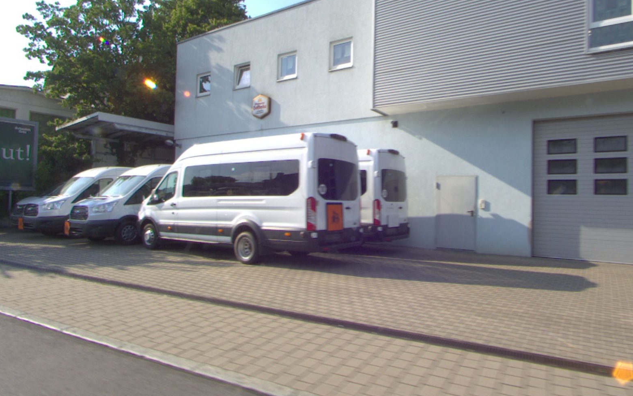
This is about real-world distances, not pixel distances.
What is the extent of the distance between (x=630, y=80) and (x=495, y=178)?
3638mm

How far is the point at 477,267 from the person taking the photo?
342 inches

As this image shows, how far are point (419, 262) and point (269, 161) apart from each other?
420cm

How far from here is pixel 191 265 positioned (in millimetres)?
8615

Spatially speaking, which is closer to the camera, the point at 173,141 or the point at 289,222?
the point at 289,222

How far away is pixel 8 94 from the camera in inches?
869

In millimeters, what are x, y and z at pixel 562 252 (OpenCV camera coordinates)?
(6281, 1343, 9833)

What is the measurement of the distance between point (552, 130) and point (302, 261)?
7.22 meters

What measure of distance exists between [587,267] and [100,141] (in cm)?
2045

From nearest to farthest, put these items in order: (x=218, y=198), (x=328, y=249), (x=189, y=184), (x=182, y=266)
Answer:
(x=328, y=249)
(x=182, y=266)
(x=218, y=198)
(x=189, y=184)

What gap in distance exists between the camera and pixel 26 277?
24.4ft

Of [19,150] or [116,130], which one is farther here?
[116,130]

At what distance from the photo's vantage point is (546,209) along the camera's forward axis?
10.1 metres

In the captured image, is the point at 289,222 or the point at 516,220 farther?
the point at 516,220

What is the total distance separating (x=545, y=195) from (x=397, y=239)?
405cm

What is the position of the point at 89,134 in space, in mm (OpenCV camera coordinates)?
(-11168, -3043, 20395)

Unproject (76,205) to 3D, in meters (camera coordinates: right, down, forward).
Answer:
(-6.89, 0.21, 11.95)

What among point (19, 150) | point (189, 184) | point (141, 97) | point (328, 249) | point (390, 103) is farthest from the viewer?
point (141, 97)

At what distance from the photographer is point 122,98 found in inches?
781

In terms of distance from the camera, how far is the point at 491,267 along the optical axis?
871cm

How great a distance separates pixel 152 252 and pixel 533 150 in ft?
33.5

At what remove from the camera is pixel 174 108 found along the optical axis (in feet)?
72.4

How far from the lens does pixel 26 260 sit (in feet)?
30.4
